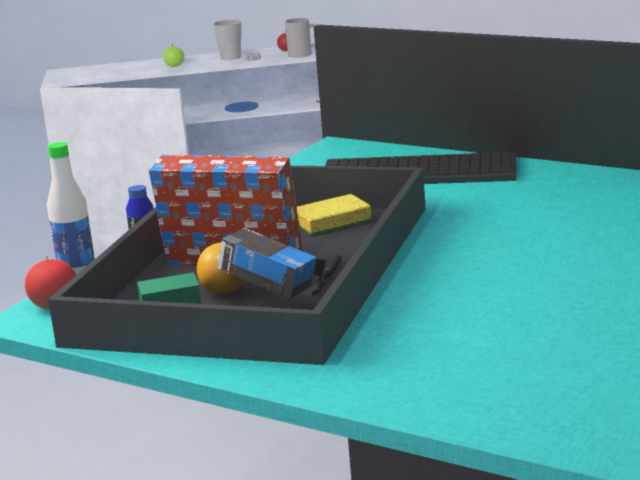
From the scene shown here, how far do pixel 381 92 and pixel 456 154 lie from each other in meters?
0.225

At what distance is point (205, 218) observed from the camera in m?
2.134

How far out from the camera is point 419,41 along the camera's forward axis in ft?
8.545

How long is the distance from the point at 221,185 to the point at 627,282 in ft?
2.050

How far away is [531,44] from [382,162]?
0.348 metres

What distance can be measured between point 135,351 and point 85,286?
0.153 meters

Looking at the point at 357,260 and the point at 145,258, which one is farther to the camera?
the point at 145,258

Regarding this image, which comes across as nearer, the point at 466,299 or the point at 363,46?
the point at 466,299

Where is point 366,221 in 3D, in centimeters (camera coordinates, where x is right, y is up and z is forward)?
(7.8, 3.1, 229.9)

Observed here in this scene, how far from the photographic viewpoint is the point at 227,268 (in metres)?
1.984

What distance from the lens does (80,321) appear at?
6.283 feet

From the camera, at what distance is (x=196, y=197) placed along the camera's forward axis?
2.118 m

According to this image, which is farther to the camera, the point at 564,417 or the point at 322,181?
the point at 322,181

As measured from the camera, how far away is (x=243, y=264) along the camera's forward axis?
196.8 cm

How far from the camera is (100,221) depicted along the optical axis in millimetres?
4076

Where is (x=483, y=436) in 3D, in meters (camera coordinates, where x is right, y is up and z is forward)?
(0.193, -0.232, 1.614)

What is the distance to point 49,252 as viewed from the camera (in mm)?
4866
